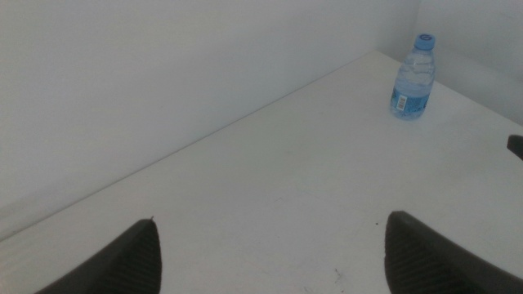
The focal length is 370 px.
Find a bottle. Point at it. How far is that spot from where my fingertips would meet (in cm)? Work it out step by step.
Where the fingertips would meet: pixel (273, 243), depth ≈ 11.9 cm
Bottle: pixel (413, 77), depth ≈ 64.0 cm
Forward = object depth − fingertip depth = 64.0 − 11.9 = 52.1 cm
Right of the fingertips ≈ 25.7 cm
Down from the fingertips ≈ -15.1 cm
Straight-line distance = √(forward² + right² + down²) = √(52.1² + 25.7² + (-15.1)²) = 60.0 cm
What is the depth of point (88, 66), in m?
0.513
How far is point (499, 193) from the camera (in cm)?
58.3
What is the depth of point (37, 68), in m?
0.474
